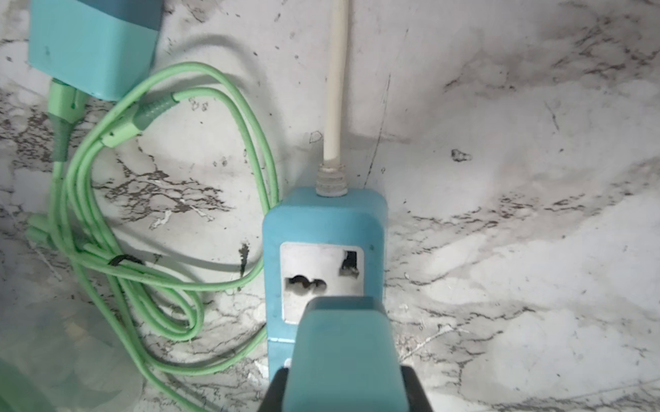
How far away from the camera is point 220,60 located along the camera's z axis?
0.156 meters

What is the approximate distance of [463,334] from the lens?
0.529 ft

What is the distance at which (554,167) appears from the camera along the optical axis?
5.40 inches

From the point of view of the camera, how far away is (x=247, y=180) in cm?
16.6

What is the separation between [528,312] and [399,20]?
0.134m

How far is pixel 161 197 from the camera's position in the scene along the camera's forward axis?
0.583 feet

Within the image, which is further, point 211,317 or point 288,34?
point 211,317

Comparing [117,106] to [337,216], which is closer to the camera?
[337,216]

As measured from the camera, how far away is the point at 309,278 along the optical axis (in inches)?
5.30

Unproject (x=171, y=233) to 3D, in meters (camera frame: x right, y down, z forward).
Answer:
(-0.082, 0.013, 0.181)

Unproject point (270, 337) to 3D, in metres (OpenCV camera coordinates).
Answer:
(-0.025, 0.051, 0.143)

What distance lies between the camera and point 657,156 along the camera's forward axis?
129mm

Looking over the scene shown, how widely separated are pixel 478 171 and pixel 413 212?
0.106 feet

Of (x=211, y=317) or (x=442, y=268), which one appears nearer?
(x=442, y=268)

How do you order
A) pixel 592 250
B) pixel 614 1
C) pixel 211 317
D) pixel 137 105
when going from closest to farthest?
pixel 614 1
pixel 592 250
pixel 137 105
pixel 211 317

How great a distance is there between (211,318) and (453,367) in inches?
5.09

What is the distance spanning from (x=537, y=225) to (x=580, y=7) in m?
0.081

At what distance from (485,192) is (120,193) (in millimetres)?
182

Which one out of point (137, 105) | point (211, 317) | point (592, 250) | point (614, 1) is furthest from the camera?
point (211, 317)

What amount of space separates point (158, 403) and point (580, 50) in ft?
0.900

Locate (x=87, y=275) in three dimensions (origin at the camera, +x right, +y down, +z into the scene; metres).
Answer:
(-0.137, 0.036, 0.198)

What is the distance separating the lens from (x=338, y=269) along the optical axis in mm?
132

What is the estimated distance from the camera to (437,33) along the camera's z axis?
13.5 centimetres
